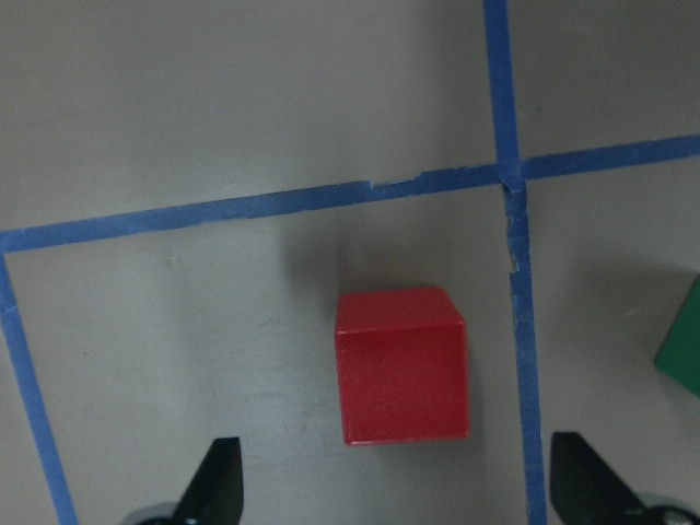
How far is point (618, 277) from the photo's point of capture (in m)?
0.230

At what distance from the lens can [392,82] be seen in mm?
208

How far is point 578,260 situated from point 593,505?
0.135 metres

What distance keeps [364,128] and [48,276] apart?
155 millimetres

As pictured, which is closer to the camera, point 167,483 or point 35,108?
point 35,108

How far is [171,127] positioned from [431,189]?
112mm

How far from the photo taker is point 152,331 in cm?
23.5

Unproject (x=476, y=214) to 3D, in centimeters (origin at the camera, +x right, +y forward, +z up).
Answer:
(5.1, 22.2, 2.0)

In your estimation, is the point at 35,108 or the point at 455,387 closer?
the point at 455,387

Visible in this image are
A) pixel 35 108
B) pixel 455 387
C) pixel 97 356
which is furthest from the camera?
pixel 97 356

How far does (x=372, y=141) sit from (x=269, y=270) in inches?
2.84

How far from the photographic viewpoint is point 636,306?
0.233 meters

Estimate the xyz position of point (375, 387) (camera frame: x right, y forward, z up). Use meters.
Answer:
(0.006, 0.182, -0.045)

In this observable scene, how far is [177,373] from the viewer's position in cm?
24.0

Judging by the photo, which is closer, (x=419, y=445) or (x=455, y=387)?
(x=455, y=387)

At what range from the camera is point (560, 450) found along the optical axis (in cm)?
13.0

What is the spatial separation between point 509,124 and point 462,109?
0.021m

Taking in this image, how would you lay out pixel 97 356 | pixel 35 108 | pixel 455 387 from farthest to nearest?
pixel 97 356 → pixel 35 108 → pixel 455 387

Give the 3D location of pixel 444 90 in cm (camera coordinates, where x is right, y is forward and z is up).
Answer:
(3.5, 20.9, 7.0)

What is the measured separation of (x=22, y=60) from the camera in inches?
8.06

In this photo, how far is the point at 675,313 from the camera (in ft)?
0.768

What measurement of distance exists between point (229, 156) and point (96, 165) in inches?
2.21

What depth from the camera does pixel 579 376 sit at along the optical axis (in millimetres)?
242
